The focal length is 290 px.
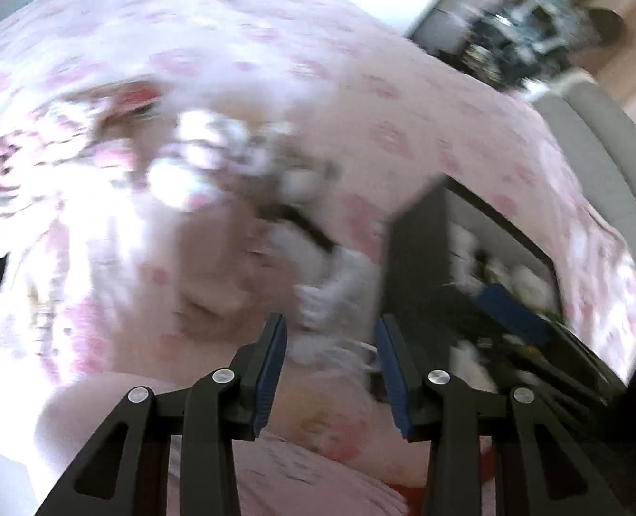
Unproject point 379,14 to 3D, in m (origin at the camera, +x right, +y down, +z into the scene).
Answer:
(0.370, -1.515, 1.313)

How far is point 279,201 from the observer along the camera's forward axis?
290 millimetres

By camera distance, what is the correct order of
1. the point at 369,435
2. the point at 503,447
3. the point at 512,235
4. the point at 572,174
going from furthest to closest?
1. the point at 572,174
2. the point at 512,235
3. the point at 369,435
4. the point at 503,447

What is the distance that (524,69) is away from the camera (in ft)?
4.375

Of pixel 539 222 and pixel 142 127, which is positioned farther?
pixel 539 222

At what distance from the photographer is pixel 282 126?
28.7 cm

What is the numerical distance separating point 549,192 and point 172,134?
2.708ft

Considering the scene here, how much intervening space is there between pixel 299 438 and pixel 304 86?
48.0 centimetres

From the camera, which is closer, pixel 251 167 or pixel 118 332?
pixel 118 332

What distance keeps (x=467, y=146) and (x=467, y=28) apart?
1.498 m

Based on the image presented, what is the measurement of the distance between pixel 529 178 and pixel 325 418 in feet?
2.352

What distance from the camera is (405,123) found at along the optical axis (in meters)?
0.492

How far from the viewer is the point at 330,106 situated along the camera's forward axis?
0.417m

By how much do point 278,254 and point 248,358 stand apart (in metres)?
0.167

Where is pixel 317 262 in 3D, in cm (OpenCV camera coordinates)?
(-0.1, 0.4, 26.3)

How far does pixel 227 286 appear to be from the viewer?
0.229 metres

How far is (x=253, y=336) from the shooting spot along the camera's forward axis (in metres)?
0.233

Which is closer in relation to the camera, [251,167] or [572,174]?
[251,167]

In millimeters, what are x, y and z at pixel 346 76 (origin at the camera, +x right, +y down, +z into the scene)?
(53, -350, 483)

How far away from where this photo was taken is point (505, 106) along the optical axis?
0.836 metres

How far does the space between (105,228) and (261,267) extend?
0.153 metres

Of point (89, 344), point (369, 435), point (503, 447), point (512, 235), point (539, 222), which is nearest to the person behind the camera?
point (503, 447)

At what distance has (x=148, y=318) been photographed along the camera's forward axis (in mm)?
205
